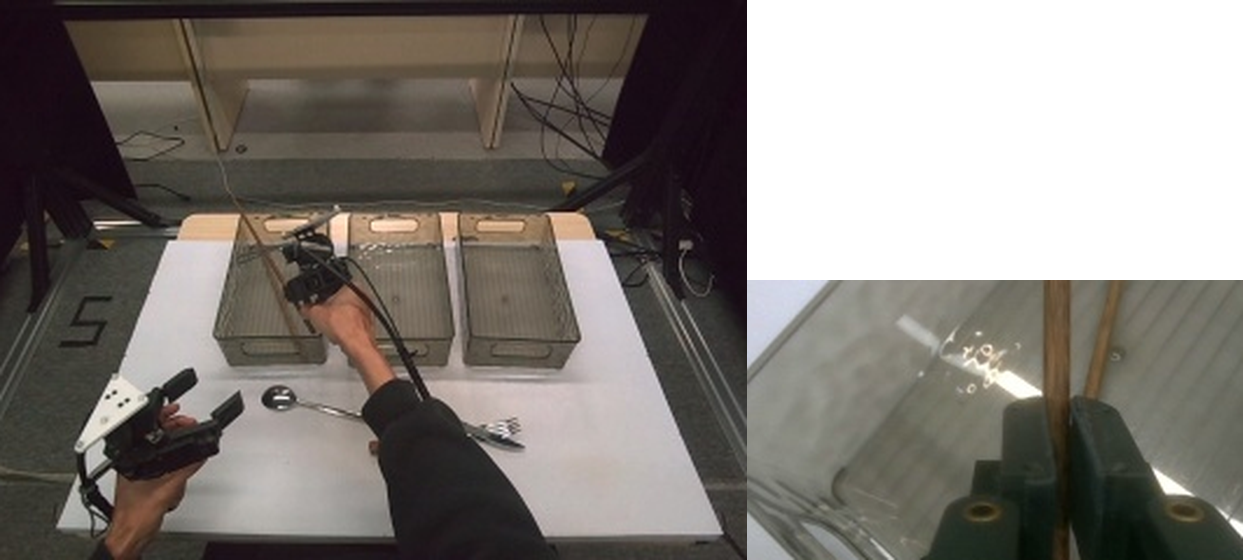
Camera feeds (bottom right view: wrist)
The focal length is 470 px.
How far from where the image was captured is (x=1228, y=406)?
0.618 ft

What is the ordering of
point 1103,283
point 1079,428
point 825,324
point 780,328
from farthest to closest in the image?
point 780,328 → point 1103,283 → point 825,324 → point 1079,428

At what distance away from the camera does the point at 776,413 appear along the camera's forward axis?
17.7 cm

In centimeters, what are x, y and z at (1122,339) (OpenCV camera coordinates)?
(5.8, -3.6, 21.0)

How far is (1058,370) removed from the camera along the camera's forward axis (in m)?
0.088

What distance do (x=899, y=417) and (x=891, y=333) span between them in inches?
1.71

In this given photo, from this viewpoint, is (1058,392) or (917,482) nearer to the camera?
(1058,392)

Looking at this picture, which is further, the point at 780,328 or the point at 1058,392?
the point at 780,328

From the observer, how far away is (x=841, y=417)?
8.08 inches

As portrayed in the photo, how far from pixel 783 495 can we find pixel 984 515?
140mm

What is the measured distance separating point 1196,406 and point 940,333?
0.394 ft

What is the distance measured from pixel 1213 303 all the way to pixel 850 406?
16.8 centimetres

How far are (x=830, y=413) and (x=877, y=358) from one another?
0.030m

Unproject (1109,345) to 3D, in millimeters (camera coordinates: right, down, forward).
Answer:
(52, -33, 210)

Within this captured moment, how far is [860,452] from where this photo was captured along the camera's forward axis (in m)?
0.224

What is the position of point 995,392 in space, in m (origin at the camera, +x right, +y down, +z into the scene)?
(0.000, -0.013, 0.218)

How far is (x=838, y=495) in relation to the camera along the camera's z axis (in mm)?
220

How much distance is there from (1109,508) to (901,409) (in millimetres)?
169

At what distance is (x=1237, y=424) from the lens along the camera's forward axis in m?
0.186

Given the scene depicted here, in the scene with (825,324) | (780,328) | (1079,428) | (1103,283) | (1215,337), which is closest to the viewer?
(1079,428)

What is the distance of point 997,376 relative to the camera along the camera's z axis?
0.723 feet

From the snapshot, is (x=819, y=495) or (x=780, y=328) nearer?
(x=819, y=495)

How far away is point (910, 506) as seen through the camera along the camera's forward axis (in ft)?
0.690
